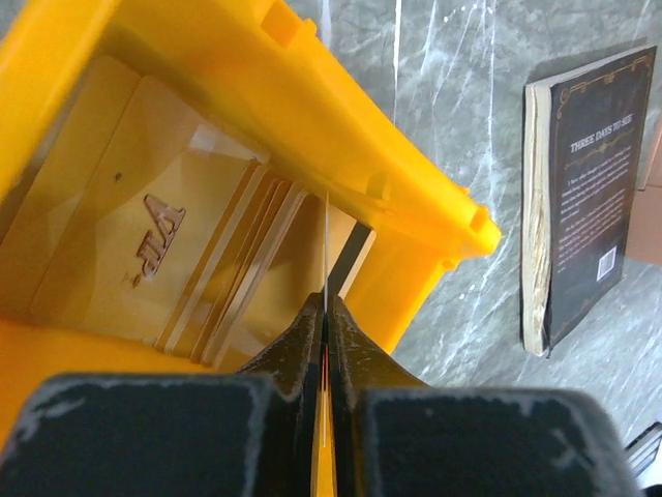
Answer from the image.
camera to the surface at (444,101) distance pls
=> 21.6cm, roughly.
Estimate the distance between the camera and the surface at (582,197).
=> That's 29.3cm.
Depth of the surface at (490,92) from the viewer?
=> 23.3cm.
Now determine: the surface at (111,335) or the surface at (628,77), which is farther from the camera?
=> The surface at (628,77).
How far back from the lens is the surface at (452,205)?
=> It's roughly 12.7cm from the lens.
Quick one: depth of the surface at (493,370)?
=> It's about 32.9cm away.
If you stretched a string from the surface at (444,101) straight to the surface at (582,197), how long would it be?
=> Best guess: 15.1cm.
